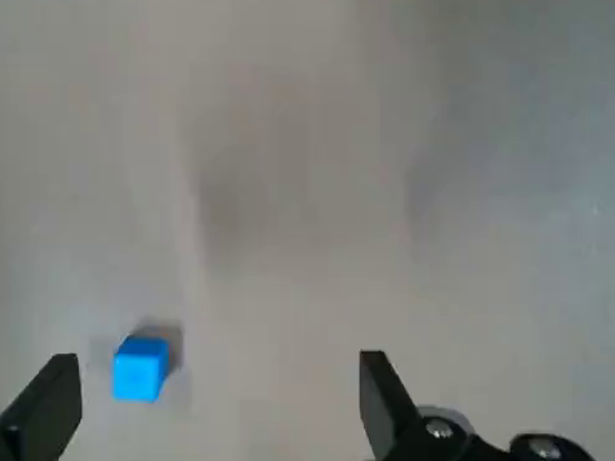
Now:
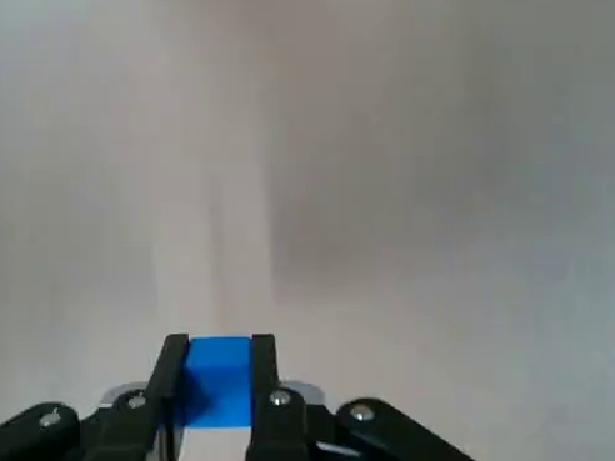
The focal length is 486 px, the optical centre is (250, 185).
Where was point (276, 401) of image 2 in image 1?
on the gripper
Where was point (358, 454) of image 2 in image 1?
on the gripper
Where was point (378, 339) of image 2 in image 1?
out of view
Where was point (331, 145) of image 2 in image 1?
out of view
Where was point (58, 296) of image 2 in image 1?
out of view
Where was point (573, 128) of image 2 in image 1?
out of view
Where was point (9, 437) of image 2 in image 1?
on the gripper
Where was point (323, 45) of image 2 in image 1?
out of view
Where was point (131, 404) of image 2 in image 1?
on the gripper
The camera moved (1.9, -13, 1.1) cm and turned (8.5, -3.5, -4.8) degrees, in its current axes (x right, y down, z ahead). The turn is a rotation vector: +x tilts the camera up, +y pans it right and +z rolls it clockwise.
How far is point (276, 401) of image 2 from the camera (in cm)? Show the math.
Same point in image 1: it moves with the camera, so can't triangulate
Estimated depth: about 10.7 cm
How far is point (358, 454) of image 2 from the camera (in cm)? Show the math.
Same point in image 1: it moves with the camera, so can't triangulate
Estimated depth: about 9.6 cm
